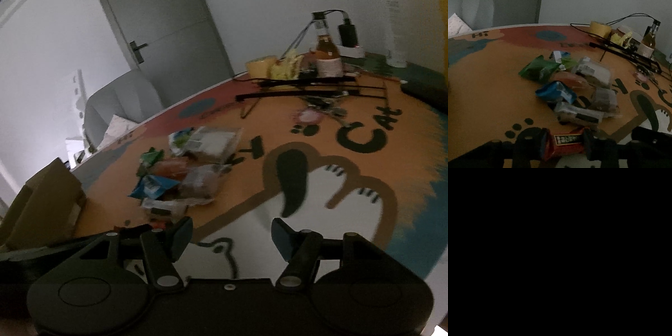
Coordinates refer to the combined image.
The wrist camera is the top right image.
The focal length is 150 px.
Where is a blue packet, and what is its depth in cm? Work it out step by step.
Location: (555, 92)
Edge pixels: (536, 90), (574, 93)
Apparent span = sqrt((574 - 536)^2 + (93 - 90)^2) = 38 px
True span: about 5.4 cm
Distance from the camera = focal length * true span / apparent span = 150 * 5.4 / 38 = 21.3 cm
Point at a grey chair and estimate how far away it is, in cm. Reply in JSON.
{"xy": [462, 9], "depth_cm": 69.2}
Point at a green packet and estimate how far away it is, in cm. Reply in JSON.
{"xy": [539, 69], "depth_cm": 23.4}
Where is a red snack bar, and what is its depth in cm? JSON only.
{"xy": [567, 143], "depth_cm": 12.9}
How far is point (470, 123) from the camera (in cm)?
16.4
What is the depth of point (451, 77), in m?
0.217
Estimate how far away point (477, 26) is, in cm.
78.5
